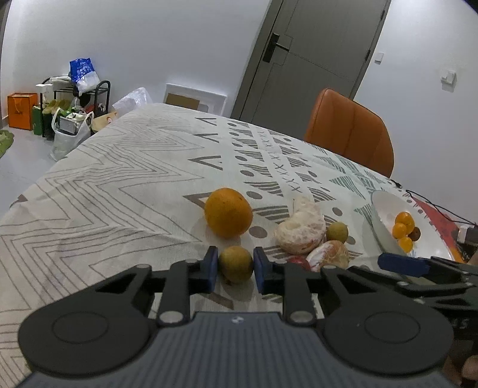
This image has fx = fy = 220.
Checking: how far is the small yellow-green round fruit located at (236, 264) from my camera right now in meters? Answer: 0.132 m
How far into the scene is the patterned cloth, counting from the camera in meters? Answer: 0.182 m
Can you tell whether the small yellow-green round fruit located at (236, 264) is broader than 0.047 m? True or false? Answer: False
